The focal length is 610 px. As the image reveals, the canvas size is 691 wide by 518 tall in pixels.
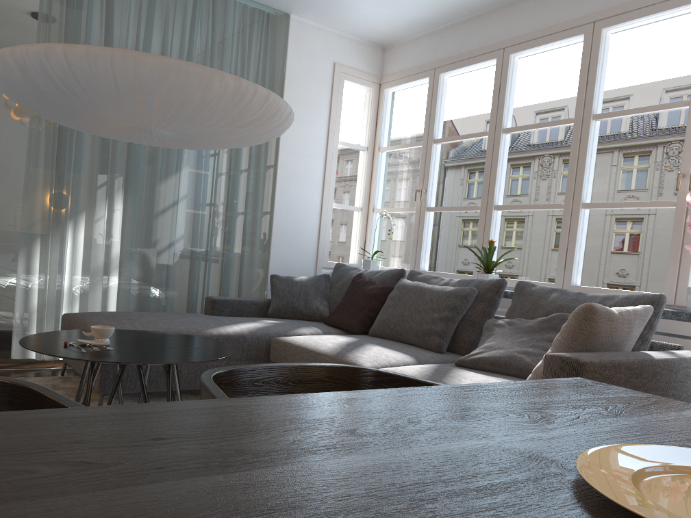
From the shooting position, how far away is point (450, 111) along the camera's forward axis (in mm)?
30703

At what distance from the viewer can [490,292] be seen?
3.46 metres

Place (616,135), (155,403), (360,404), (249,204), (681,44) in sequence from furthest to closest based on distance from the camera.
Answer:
1. (616,135)
2. (681,44)
3. (249,204)
4. (360,404)
5. (155,403)

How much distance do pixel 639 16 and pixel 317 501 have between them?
12.4 feet

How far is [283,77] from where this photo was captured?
4.91 metres

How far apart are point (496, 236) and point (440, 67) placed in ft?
111

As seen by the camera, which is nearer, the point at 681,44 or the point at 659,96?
the point at 681,44

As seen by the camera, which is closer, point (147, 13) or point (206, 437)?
point (206, 437)

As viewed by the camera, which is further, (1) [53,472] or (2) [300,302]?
(2) [300,302]

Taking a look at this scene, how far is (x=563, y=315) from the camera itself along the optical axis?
9.50ft

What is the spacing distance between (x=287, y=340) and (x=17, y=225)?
190 centimetres

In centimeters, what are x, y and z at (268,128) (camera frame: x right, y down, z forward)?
(-39, -65, 310)

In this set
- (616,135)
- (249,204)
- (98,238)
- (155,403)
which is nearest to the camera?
(155,403)

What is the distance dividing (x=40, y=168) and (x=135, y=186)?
23.7 inches

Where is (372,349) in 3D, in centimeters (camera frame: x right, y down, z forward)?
(15, 49, 325)

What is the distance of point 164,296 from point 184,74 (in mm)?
2248

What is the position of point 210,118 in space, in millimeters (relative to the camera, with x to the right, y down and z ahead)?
(-612, -636, 2803)

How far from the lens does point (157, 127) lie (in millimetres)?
2930

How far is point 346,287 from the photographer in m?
4.44

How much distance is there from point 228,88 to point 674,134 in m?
60.7

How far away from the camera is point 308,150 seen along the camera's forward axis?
507 centimetres

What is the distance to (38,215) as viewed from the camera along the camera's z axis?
12.9 ft

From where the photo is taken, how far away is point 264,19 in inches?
189
